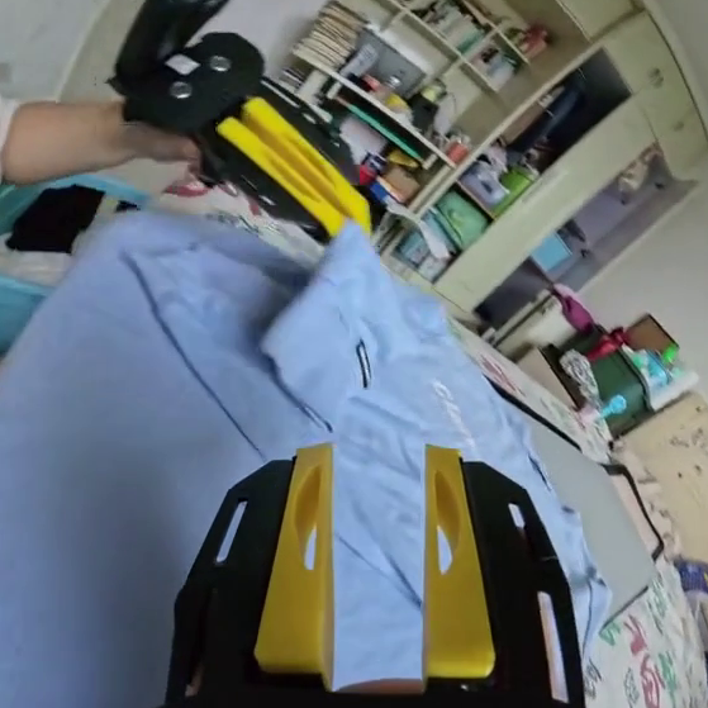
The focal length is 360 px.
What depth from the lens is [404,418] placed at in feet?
1.334

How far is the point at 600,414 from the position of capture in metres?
1.851

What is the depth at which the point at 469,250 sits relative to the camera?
2.923 meters

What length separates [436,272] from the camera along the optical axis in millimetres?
3055

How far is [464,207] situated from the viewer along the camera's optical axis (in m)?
2.810

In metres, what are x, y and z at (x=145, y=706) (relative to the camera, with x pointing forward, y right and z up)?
(0.101, -0.112, -0.159)

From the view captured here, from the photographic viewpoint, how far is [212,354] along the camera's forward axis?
0.311 m

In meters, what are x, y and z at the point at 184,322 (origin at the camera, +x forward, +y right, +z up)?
(0.317, -0.153, 0.035)

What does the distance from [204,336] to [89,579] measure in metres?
0.223

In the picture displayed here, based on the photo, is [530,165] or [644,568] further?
[530,165]

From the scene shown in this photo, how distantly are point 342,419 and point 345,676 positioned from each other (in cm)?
22.5

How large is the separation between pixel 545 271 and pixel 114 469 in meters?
3.620

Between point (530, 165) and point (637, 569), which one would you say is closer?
point (637, 569)

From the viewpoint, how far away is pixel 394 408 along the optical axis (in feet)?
1.341

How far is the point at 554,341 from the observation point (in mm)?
2556

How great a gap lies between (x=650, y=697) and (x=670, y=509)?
74.20 inches

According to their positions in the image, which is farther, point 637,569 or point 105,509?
point 637,569

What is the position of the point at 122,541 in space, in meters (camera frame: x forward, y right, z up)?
(0.165, -0.138, -0.097)

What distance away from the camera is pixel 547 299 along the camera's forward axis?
2630 millimetres

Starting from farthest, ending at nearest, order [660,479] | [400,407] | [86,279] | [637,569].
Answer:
[660,479] > [637,569] > [400,407] > [86,279]

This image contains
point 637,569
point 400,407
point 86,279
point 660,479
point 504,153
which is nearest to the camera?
point 86,279

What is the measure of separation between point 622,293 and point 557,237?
2.515ft

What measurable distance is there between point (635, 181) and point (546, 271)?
1274 mm
